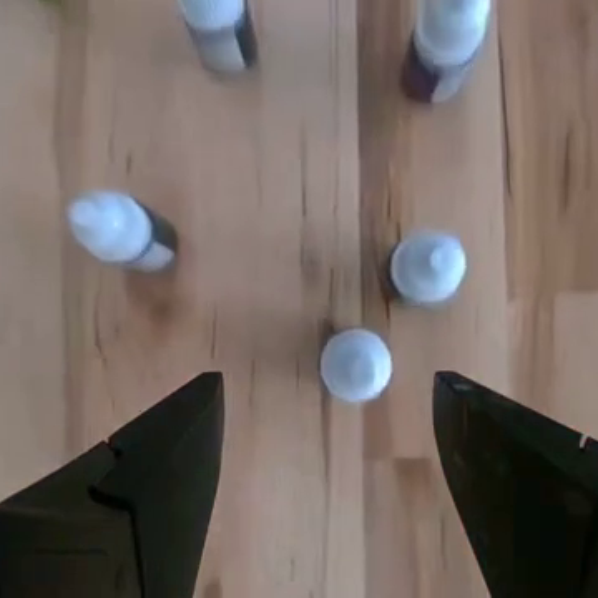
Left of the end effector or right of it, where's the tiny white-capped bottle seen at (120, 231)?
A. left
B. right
A

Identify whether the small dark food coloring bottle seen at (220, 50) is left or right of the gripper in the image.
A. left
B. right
A

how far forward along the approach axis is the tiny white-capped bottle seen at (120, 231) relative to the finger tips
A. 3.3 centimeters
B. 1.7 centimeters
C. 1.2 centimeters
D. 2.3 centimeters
A

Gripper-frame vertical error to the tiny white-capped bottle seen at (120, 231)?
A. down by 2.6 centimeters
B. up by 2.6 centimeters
B

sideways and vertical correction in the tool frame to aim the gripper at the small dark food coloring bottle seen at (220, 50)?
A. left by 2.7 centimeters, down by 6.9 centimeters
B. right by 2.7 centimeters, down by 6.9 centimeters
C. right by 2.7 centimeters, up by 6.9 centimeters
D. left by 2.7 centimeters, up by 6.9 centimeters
D

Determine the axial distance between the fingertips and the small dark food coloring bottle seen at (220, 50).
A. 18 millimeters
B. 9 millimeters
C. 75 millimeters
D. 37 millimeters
C

